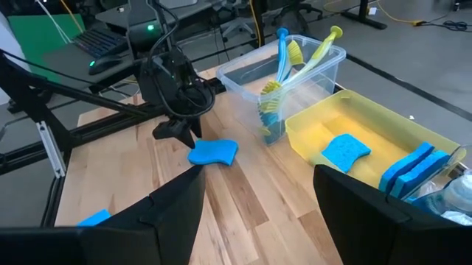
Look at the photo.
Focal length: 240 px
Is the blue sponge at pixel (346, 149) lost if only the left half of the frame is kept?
yes
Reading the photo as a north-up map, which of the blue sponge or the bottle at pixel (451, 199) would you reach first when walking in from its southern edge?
the bottle
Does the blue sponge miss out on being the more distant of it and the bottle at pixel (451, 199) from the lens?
no
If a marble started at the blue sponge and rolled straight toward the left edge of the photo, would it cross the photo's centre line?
yes
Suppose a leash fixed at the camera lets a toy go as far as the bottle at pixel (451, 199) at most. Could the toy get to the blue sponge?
no
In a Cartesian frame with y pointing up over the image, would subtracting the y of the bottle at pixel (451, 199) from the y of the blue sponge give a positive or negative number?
positive
